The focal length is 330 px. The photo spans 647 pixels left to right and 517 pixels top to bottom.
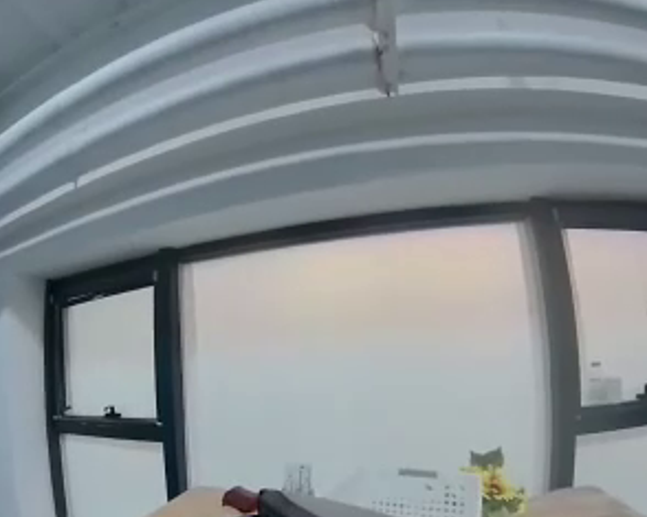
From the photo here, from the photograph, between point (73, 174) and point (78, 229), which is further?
point (78, 229)

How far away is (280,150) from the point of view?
1.28 m

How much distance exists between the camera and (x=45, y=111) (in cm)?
85.5

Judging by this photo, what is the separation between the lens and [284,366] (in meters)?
1.38

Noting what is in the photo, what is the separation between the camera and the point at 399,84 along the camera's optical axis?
1025 mm

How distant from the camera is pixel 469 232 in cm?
144.0

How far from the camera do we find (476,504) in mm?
470

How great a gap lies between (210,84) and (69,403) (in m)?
1.83

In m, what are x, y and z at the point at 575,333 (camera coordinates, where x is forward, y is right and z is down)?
(1.177, 1.003, 0.234)

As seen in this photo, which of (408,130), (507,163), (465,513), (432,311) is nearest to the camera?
(465,513)

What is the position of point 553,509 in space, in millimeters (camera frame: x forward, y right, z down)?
(694, 691, 643)

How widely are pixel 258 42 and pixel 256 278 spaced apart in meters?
0.96

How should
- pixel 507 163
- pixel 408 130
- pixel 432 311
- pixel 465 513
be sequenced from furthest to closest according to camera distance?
1. pixel 432 311
2. pixel 408 130
3. pixel 507 163
4. pixel 465 513

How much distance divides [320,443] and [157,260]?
1167 millimetres

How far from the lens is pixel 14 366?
1.29 m

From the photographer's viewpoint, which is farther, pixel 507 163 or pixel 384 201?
pixel 384 201

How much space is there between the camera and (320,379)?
1.34m

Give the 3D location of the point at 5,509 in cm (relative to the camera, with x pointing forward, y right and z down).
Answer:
(99.5, -179.3, 131.0)

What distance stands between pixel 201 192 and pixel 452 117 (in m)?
0.97

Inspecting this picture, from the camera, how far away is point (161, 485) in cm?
124.0

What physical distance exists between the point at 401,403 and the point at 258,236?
0.94m

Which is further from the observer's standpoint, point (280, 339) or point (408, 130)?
point (280, 339)

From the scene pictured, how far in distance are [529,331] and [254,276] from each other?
1206 millimetres
